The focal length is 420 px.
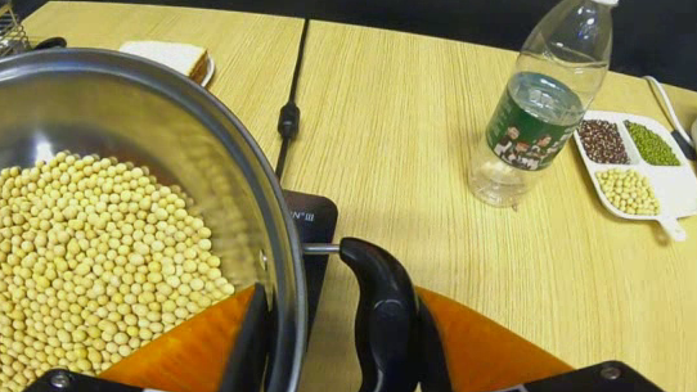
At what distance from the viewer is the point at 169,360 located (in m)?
0.10

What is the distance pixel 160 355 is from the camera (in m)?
0.10

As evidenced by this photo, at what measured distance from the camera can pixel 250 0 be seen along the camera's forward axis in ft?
1.69

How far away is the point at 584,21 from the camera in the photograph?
177 millimetres
